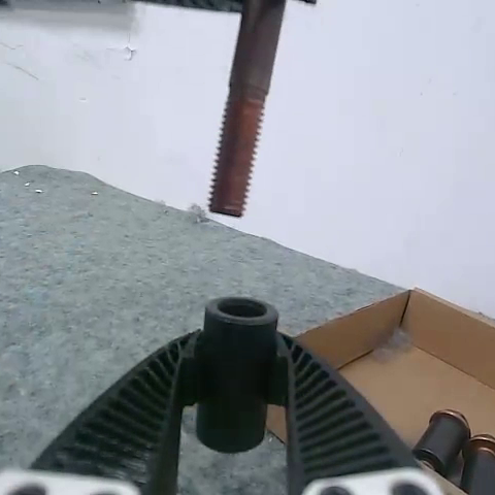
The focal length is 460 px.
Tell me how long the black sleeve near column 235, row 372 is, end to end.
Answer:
Roughly 1.6 in
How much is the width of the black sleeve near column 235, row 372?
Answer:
Roughly 0.8 in
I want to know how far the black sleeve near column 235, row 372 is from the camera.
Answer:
Roughly 4.5 in
